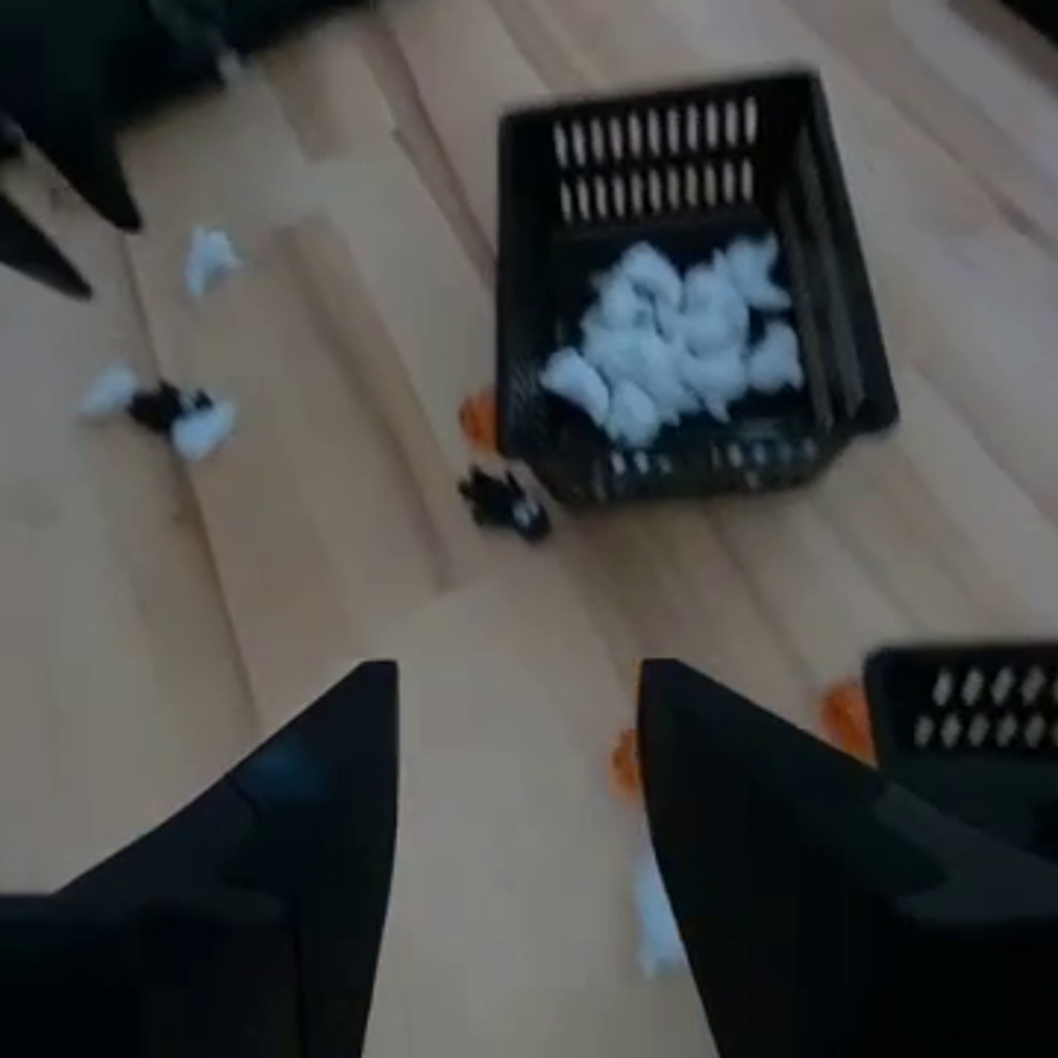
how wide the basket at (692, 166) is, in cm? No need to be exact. about 11 cm
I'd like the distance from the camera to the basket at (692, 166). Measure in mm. about 364 mm
